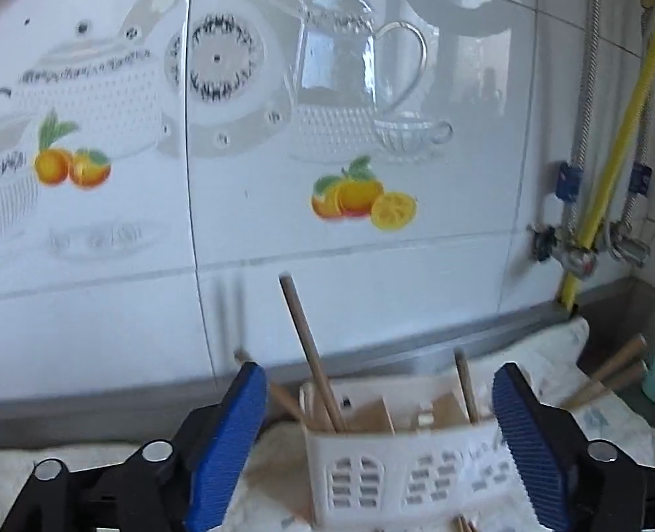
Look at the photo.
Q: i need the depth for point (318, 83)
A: Around 29.5 cm
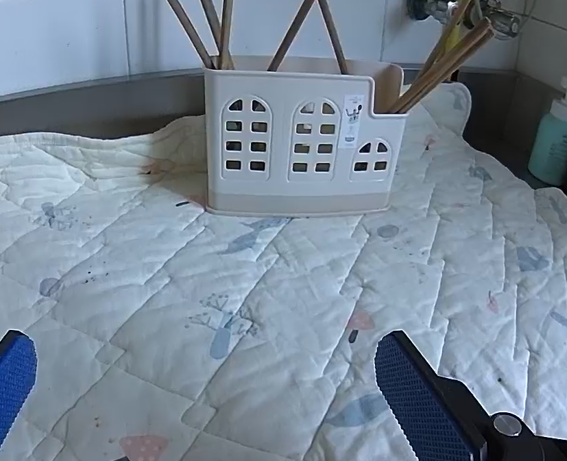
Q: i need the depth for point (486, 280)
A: Around 35.5 cm
